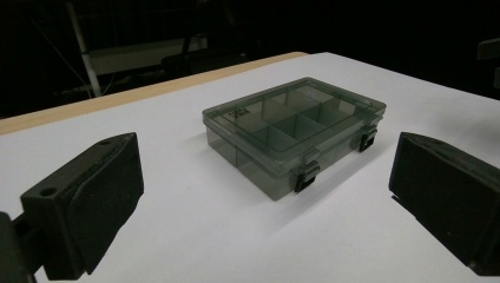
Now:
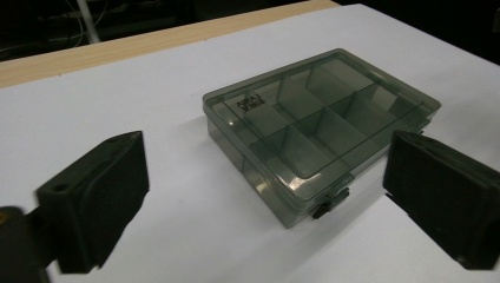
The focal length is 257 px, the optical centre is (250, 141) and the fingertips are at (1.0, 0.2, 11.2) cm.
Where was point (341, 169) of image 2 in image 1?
[308, 145]
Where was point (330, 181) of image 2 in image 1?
[300, 151]
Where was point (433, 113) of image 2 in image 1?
[381, 111]
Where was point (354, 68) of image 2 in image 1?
[320, 90]
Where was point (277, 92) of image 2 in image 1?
[261, 108]
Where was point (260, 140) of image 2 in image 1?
[248, 134]
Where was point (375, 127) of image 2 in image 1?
[333, 121]
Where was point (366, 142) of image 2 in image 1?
[326, 130]
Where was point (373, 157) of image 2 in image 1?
[333, 139]
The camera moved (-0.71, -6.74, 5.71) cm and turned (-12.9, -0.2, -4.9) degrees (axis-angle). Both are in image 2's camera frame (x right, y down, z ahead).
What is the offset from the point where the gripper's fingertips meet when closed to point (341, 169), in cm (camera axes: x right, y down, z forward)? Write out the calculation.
In image 1: (308, 145)
Lens distortion: small
With the camera's turn undone = (308, 145) rotated by (12.9, 0.2, 4.9) degrees = (312, 92)
Disparity in y = 92 - 169 = -77 px
Pixels from centre = 92 - 141 = -49 px
Depth = (focal length * move down - pixels from centre * move ahead) / disparity = (257 * (-6.74) - (-49) * 5.71) / (-77) = (-1732.18 - (-279.79)) / (-77) = -1452.39 / (-77) = 18.9 cm
Right of the camera = (x - centre x) * depth / focal length = (341 - 250) * 18.9 / 257 = 6.7 cm
Down from the camera = (y - centre y) * depth / focal length = (169 - 141) * 18.9 / 257 = 2.1 cm
From the fingertips = (right, down, depth) - fingertips = (6.7, 2.1, 18.9) - (1.0, 0.2, 11.2) = (5.7, 1.9, 7.7) cm
Between the fingers? no
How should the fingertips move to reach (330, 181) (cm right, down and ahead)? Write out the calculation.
In image 1: (300, 151)
Lens distortion: small
With the camera's turn undone = (300, 151) rotated by (12.9, 0.2, 4.9) degrees = (303, 97)
Disparity in y = 97 - 181 = -84 px
Pixels from centre = 97 - 141 = -44 px
Depth = (focal length * move down - pixels from centre * move ahead) / disparity = (257 * (-6.74) - (-44) * 5.71) / (-84) = (-1732.18 - (-251.24)) / (-84) = -1480.94 / (-84) = 17.6 cm
Right of the camera = (x - centre x) * depth / focal length = (330 - 250) * 17.6 / 257 = 5.5 cm
Down from the camera = (y - centre y) * depth / focal length = (181 - 141) * 17.6 / 257 = 2.7 cm
From the fingertips = (right, down, depth) - fingertips = (5.5, 2.7, 17.6) - (1.0, 0.2, 11.2) = (4.5, 2.5, 6.4) cm
Between the fingers? no
